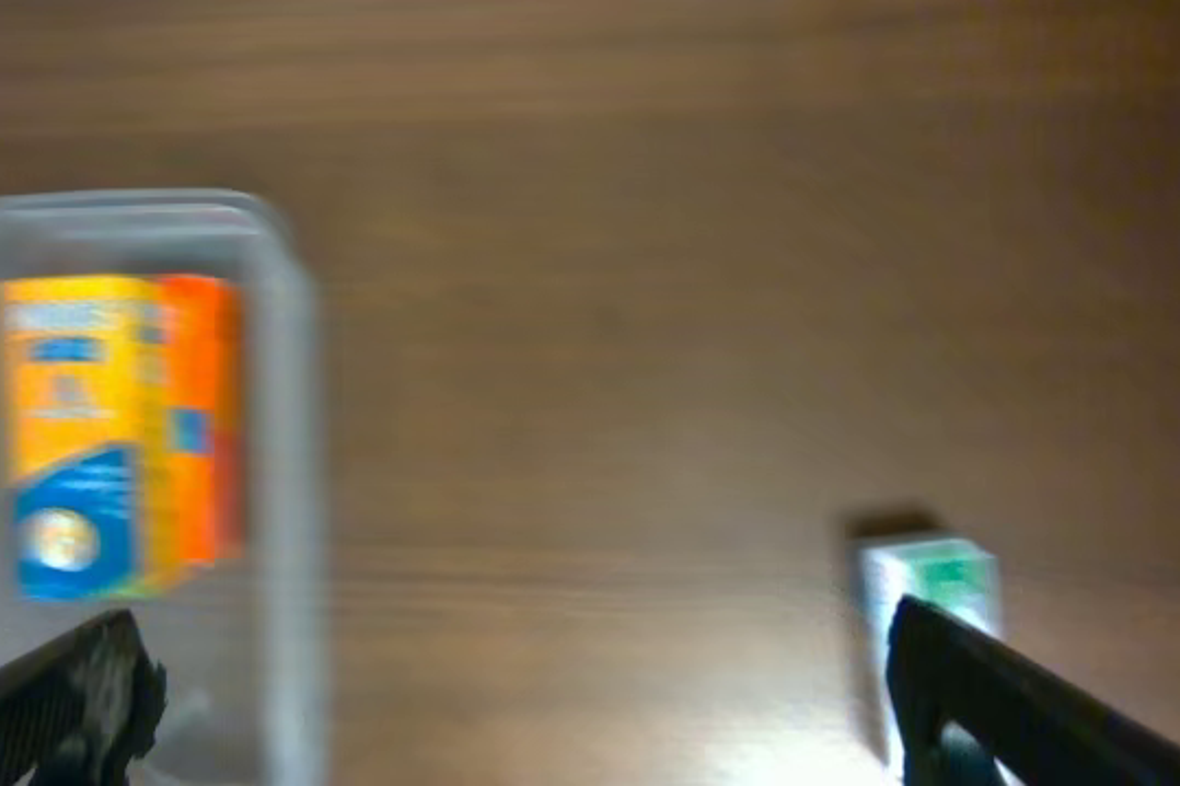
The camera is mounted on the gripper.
The spot occupied by the orange box located at x=200, y=296 is where the container located at x=235, y=629 needs to end up; what move in the camera's left/right, up/down and forward/back directions gets it there?
0.1 in to the left, 7.1 in up, 1.7 in back
Does the yellow box located at x=84, y=336 need to be pushed right or left to be horizontally centred in the photo?
right
To get the container located at x=235, y=629 onto the yellow box located at x=84, y=336, is the required image direction down or up?
up
